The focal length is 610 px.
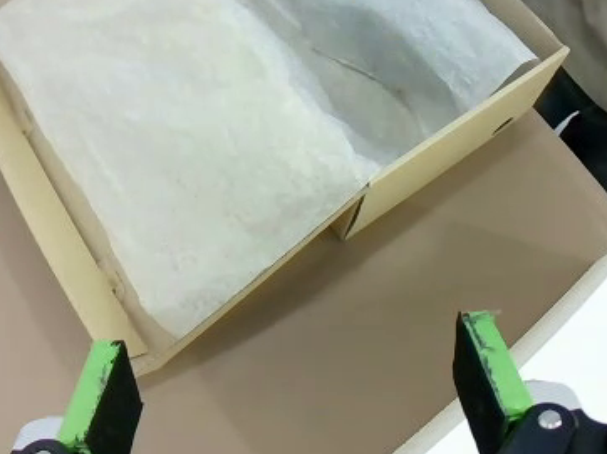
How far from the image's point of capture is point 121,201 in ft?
1.471

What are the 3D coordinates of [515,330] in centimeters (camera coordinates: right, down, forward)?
(17.2, 8.7, 47.1)

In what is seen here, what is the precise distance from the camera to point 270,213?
394mm

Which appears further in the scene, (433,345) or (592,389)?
(433,345)

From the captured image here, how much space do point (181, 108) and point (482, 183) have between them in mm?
264

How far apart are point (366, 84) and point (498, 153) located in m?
0.136

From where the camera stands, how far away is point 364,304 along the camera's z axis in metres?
0.472

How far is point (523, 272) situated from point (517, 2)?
22.7cm

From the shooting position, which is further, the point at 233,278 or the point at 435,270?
the point at 435,270

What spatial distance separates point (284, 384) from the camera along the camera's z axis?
1.465ft

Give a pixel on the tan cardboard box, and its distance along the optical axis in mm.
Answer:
[32, 215], 435 mm

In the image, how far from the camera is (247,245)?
0.402m

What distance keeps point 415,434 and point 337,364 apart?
0.081 m

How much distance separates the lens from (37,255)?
464 millimetres

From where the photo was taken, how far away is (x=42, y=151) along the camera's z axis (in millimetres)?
491

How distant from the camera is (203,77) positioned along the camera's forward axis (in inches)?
16.41

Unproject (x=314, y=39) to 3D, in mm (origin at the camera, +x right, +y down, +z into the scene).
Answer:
(10, -175, 548)

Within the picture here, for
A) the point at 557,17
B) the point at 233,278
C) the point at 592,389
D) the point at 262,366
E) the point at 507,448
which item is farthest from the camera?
the point at 557,17
